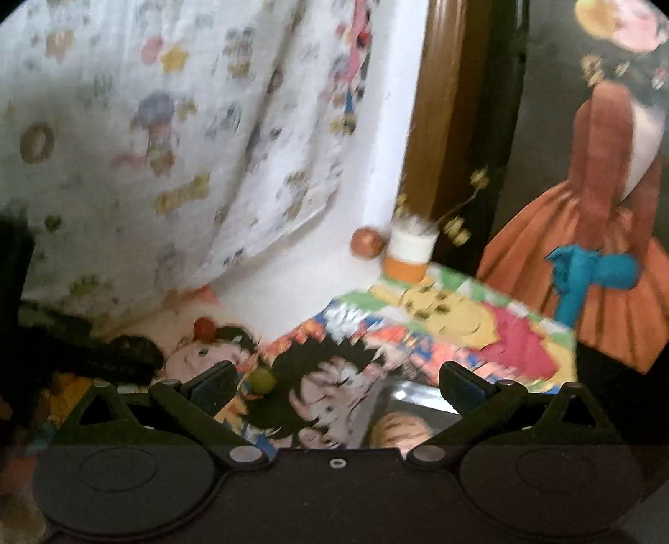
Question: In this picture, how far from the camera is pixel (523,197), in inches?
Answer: 25.0

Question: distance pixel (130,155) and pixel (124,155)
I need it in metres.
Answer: 0.006

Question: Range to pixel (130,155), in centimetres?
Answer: 22.9

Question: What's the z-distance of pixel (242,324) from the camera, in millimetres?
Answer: 386

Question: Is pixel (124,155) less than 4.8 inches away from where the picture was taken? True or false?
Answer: false

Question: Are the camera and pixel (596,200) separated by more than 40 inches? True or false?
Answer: false

